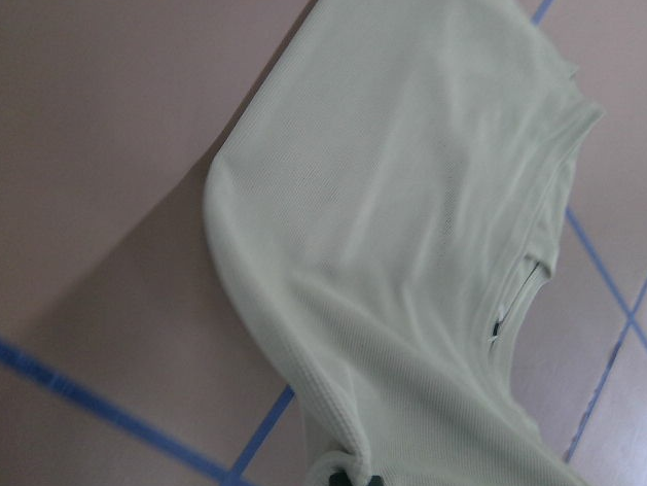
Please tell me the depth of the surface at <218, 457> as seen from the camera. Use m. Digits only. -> 0.312
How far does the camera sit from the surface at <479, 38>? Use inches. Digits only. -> 16.7
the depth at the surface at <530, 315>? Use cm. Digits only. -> 47.0
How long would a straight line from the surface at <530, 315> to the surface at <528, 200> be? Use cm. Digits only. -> 11.3
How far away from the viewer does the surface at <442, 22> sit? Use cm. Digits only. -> 40.0
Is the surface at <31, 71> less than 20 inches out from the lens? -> Yes
